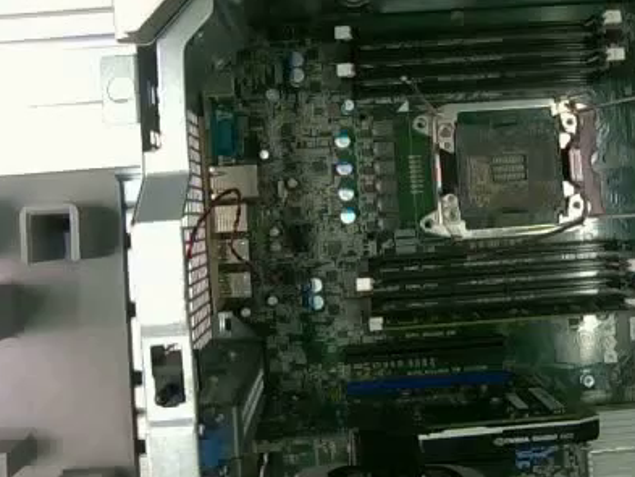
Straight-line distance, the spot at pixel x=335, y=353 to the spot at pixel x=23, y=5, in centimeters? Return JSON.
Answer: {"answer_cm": 27.3}
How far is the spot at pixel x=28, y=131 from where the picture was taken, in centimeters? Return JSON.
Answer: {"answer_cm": 37.7}
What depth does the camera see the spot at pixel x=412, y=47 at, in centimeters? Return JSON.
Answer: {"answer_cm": 34.9}
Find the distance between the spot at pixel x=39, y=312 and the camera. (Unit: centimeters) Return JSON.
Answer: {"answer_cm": 37.7}
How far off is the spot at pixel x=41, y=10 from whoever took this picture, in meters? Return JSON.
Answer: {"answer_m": 0.375}
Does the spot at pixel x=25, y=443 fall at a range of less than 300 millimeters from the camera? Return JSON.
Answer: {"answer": false}
